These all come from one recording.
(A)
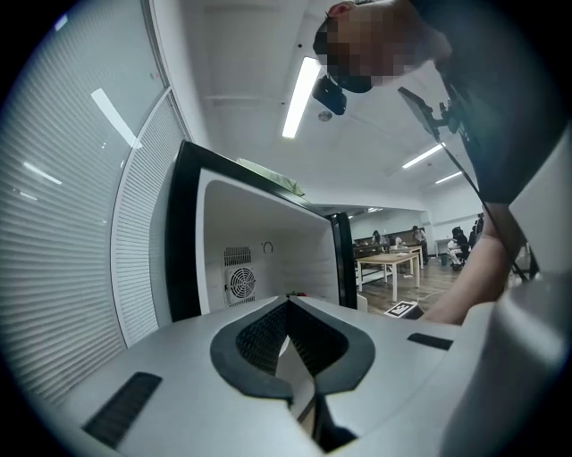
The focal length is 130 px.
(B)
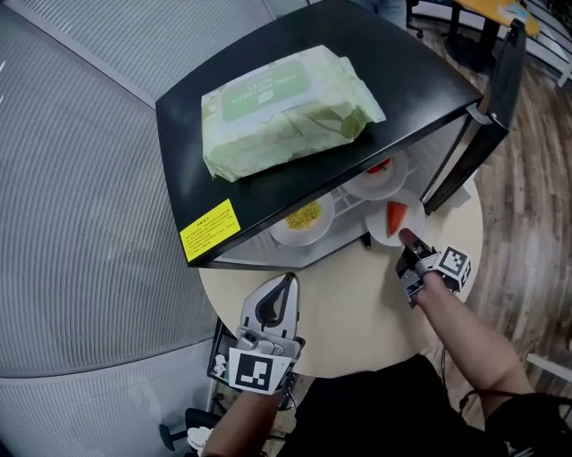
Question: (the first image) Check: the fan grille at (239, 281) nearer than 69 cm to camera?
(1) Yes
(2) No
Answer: (1)

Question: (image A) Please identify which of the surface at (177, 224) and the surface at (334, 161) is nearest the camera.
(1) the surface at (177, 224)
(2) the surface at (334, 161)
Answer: (1)

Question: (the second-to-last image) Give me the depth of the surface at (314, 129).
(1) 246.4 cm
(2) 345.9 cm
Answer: (1)

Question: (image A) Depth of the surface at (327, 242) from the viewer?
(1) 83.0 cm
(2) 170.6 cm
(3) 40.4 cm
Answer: (3)

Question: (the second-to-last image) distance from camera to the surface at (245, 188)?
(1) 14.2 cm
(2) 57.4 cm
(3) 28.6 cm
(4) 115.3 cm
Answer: (1)

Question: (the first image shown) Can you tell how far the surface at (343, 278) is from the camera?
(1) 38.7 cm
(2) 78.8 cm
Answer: (1)

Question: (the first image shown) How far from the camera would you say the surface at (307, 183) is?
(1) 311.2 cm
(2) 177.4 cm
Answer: (1)

